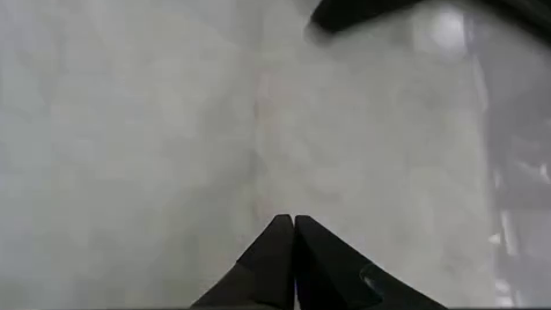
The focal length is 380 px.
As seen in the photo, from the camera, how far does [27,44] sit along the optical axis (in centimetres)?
13.6

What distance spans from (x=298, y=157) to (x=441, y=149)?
9.8 centimetres

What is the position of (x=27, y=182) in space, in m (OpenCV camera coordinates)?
(-0.081, 0.009, 0.117)

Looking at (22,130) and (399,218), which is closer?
(22,130)

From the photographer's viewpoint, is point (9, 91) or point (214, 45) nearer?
point (9, 91)

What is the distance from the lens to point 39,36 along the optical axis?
14.0 cm

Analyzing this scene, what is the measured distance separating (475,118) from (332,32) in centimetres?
14.6

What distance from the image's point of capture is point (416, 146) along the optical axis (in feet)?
0.691

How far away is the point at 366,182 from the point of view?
184mm

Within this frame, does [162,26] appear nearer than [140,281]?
No

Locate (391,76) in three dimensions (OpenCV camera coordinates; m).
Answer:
(0.069, -0.046, 0.228)

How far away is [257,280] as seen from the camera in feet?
0.217

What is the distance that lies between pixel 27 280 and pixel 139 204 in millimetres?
40

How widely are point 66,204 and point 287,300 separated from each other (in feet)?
0.299

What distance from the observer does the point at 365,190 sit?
0.181 m

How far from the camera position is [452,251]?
18.8 centimetres

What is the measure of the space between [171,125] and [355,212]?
0.090 meters

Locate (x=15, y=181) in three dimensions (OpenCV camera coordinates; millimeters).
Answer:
(-84, 8, 115)

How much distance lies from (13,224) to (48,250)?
0.51 inches

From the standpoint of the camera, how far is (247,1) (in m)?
0.200

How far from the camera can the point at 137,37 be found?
160 mm
